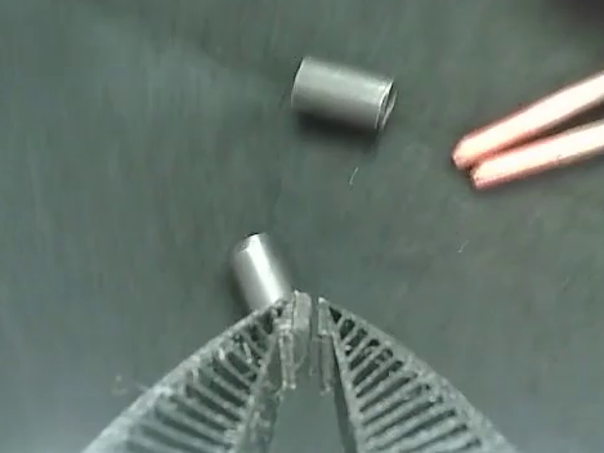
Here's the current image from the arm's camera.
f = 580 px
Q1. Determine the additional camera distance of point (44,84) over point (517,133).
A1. ~4.6 cm

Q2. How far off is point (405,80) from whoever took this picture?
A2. ~21.3 cm

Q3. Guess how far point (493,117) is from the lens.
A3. ~20.5 cm

